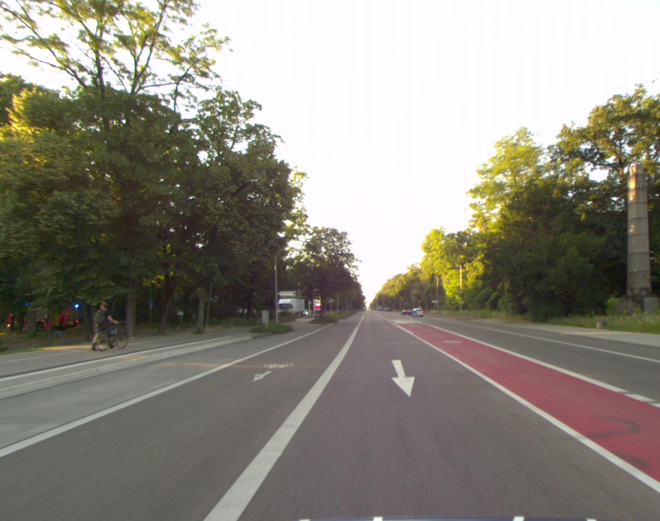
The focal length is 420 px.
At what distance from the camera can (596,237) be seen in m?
29.6

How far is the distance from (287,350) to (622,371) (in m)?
11.9

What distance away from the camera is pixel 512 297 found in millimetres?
40652

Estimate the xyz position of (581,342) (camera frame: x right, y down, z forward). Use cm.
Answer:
(1156, 371, 1747)

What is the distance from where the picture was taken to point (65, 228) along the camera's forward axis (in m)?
22.0

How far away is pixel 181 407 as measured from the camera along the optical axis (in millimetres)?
7639

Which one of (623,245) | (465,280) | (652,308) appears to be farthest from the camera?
(465,280)

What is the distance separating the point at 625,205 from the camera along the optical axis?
32961 mm

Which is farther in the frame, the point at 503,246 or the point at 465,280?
the point at 465,280

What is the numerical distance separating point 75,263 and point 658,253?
37134 millimetres

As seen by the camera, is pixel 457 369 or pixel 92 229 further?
pixel 92 229

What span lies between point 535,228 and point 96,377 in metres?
31.3

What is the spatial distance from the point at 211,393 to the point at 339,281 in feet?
127

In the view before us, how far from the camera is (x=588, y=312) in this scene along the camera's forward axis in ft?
102

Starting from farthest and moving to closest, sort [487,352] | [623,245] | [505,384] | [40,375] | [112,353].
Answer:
1. [623,245]
2. [112,353]
3. [487,352]
4. [40,375]
5. [505,384]

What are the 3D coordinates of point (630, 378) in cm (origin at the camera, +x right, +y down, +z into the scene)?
(680, 264, 841)

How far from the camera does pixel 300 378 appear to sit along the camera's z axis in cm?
1018

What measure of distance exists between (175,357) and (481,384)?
39.2 ft

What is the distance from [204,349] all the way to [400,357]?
9.58 meters

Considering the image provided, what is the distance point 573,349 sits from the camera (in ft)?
48.1

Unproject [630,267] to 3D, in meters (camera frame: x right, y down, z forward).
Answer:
(22.83, 0.48, 29.14)

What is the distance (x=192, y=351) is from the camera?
17580 mm

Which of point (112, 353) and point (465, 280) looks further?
point (465, 280)
